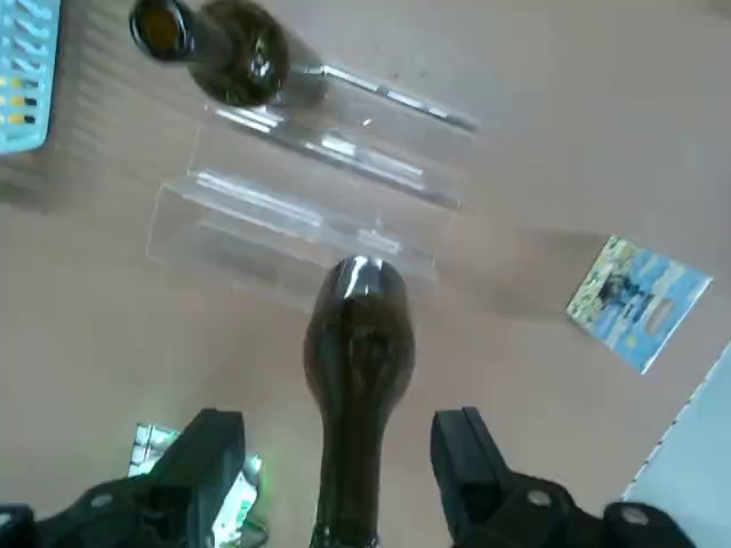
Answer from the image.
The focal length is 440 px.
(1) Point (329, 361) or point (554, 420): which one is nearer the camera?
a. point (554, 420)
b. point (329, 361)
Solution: b.
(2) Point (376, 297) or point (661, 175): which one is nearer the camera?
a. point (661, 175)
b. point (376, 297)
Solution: b.
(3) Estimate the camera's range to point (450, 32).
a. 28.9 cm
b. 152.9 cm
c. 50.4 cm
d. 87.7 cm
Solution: c.
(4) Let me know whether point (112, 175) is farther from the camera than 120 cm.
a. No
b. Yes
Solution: a.
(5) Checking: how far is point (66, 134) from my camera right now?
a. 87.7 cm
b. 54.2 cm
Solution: b.
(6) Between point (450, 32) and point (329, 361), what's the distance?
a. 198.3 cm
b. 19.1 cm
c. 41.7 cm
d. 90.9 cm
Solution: c.
